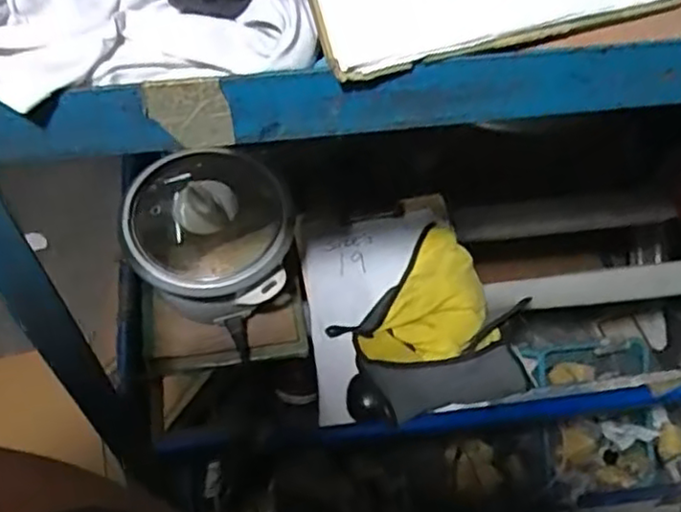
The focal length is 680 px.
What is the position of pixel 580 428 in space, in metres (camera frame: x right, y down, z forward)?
(0.502, 0.365, 1.423)

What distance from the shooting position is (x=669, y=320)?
1591 mm

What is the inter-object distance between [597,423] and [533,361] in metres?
0.190

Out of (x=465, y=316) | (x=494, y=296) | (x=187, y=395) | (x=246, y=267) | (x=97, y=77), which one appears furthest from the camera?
(x=187, y=395)

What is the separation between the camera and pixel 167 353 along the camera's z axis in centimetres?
93.0

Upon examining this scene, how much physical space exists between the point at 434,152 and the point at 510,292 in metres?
0.572

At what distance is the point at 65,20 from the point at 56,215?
1243 millimetres

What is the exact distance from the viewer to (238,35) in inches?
15.29

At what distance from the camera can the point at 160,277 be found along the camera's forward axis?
0.757m

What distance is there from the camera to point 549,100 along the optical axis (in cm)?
42.2

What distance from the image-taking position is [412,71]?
385mm

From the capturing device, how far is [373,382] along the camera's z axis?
87.5 cm

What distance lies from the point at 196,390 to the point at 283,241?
57.9 centimetres

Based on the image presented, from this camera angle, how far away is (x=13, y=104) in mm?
353

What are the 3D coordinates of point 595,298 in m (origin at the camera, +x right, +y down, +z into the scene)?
(0.360, 0.064, 0.979)

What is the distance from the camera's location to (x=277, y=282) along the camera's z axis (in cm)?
81.4

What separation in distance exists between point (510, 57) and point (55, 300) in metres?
0.364

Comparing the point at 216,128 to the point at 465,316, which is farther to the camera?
the point at 465,316

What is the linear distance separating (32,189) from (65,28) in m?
1.207

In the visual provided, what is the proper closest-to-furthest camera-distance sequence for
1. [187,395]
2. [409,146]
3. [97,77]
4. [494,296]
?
[97,77]
[494,296]
[187,395]
[409,146]

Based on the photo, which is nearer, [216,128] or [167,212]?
[216,128]

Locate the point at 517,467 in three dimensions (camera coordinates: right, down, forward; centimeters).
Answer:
(36.5, 44.2, 139.4)

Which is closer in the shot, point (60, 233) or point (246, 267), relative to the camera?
point (246, 267)
